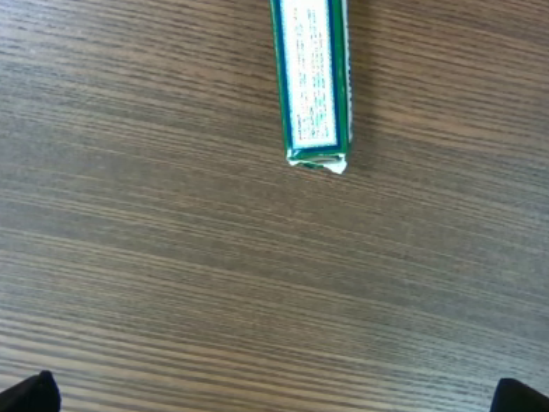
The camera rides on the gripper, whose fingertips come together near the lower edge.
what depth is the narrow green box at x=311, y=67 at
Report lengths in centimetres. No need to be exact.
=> 17 cm
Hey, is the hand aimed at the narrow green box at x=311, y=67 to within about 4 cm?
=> No
